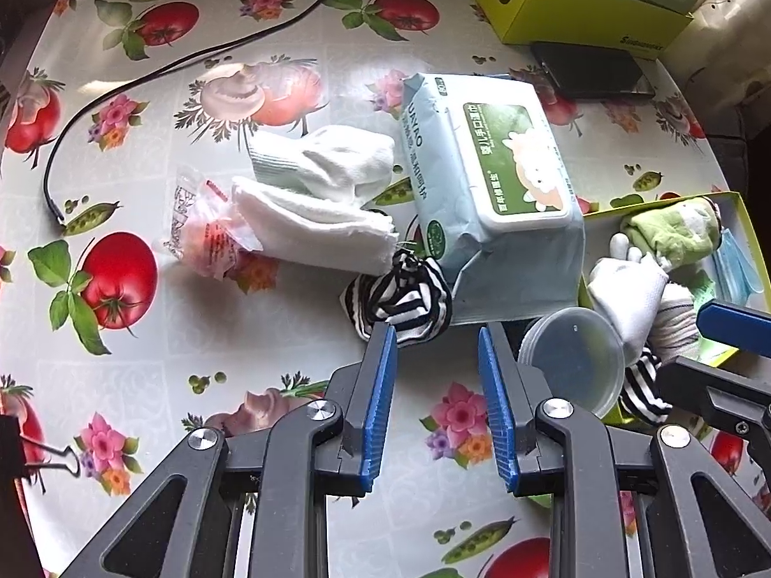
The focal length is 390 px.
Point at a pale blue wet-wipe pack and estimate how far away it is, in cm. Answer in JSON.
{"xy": [501, 225], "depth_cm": 21.2}
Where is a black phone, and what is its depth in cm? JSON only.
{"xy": [583, 73], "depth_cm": 37.8}
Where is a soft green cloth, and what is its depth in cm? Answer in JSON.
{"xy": [678, 234], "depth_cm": 28.8}
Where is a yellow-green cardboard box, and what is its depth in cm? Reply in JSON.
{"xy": [526, 4], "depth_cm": 32.4}
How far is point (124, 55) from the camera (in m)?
0.251
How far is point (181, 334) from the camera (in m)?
0.204
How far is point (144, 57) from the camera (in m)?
0.258
